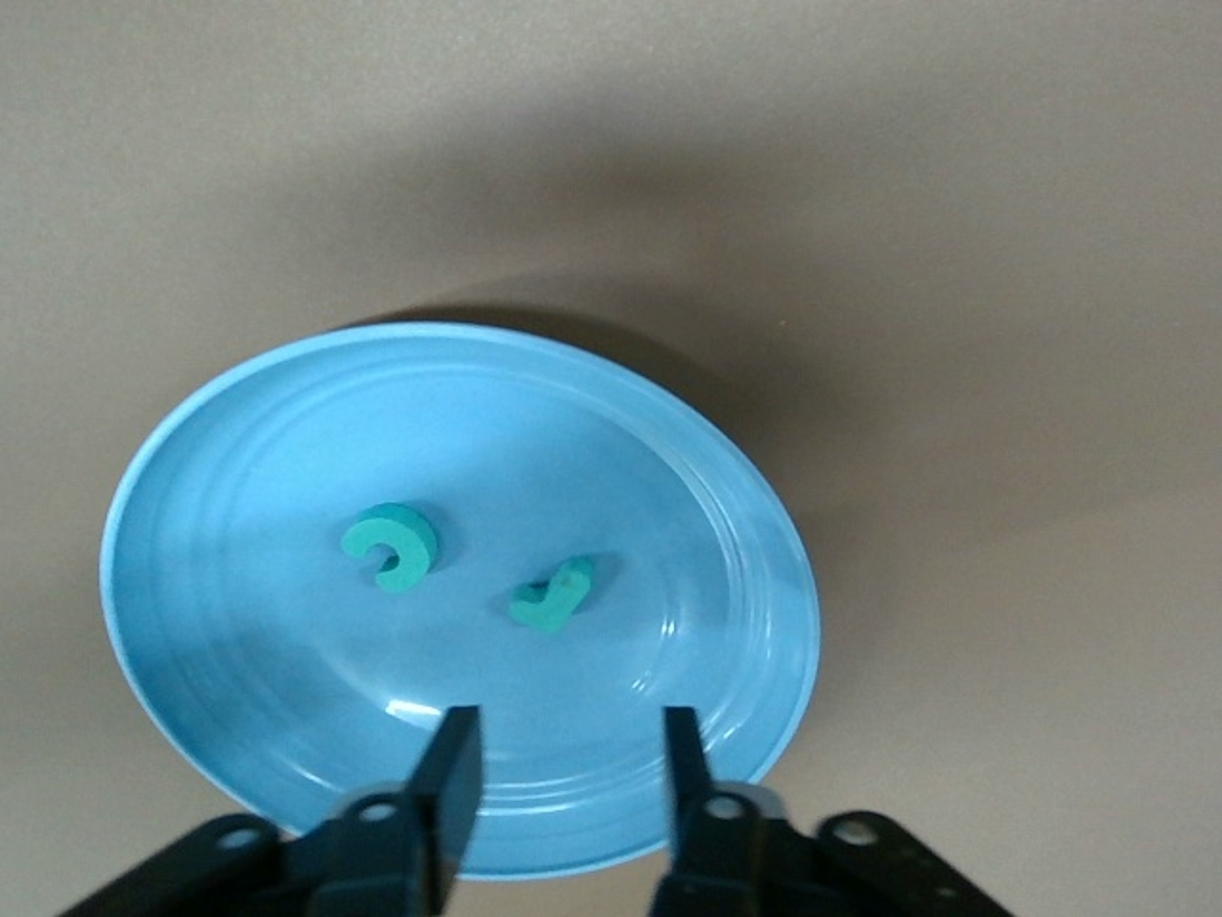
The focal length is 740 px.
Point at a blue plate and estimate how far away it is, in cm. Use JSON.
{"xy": [302, 682], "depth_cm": 23.3}
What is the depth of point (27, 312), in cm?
18.6
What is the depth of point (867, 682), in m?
0.245
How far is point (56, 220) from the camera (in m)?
0.176
